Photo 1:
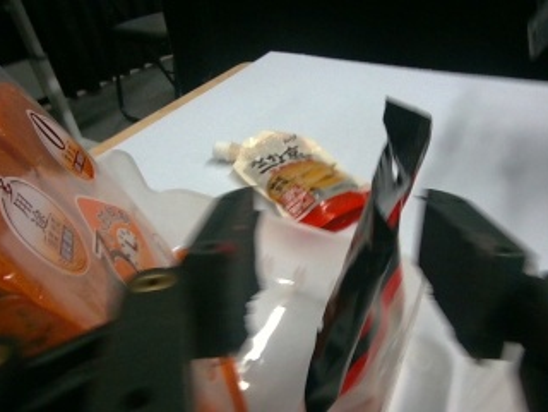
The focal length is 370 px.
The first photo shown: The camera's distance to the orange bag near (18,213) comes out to 11 centimetres.
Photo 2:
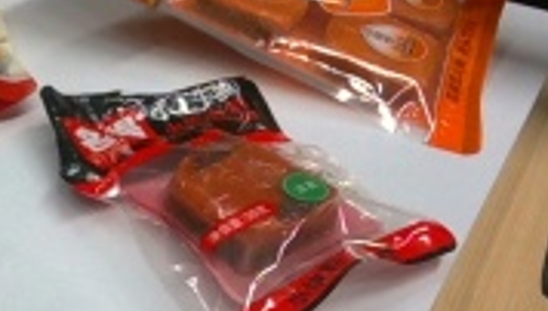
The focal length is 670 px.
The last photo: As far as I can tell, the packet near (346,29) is 39 centimetres from the camera.
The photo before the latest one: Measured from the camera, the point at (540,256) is 26 centimetres away.
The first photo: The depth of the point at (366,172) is 37 centimetres.
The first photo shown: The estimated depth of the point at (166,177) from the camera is 38 centimetres.
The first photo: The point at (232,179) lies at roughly 37 centimetres from the camera.
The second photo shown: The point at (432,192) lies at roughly 31 centimetres from the camera.
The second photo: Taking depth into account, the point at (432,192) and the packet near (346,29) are 12 centimetres apart.
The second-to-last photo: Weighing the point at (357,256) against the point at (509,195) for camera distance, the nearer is the point at (357,256).
